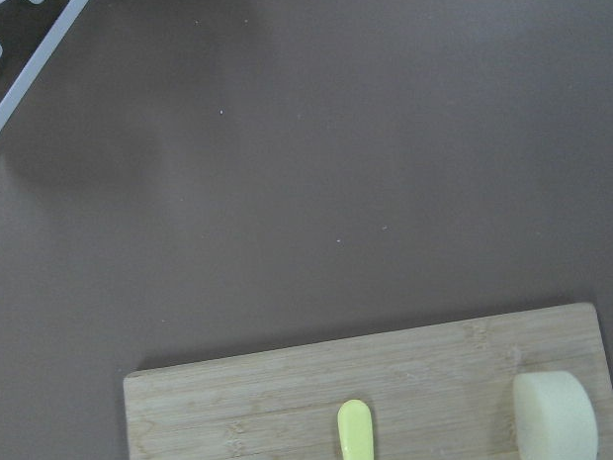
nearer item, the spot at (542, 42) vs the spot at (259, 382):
The spot at (259, 382)
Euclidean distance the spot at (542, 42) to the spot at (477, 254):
179 millimetres
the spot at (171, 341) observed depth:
330 millimetres
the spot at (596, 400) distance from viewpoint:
311 millimetres
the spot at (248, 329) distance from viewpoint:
331 millimetres
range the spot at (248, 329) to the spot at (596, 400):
244 millimetres
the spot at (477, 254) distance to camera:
340 millimetres
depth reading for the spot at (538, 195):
347 millimetres
